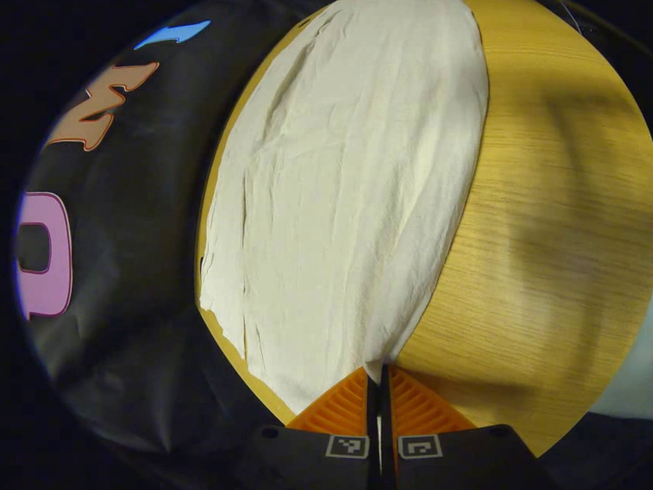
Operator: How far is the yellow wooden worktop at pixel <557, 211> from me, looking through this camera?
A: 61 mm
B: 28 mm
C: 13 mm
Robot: A
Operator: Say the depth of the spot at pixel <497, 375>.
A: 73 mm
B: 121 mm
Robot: A
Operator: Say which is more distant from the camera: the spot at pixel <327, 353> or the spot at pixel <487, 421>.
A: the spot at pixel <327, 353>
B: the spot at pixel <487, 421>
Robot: A
